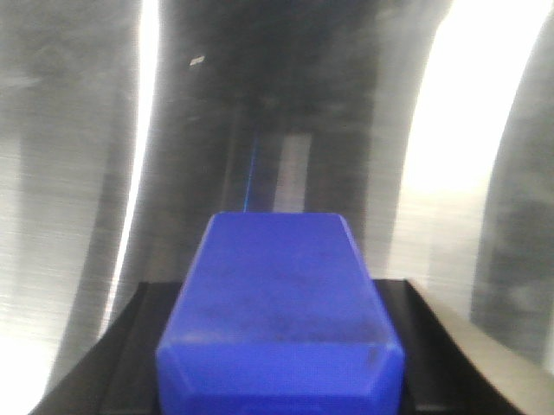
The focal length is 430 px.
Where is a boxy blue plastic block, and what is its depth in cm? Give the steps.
Location: (280, 328)
Endpoints: (171, 314), (386, 314)
Apparent size = 386 − 171 = 215 px
True size ≈ 3.8 cm
Depth = focal length × true size / apparent size = 430 × 3.8 / 215 = 7.6 cm
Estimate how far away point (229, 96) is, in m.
0.225
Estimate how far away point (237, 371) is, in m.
0.066
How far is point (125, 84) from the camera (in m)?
0.224
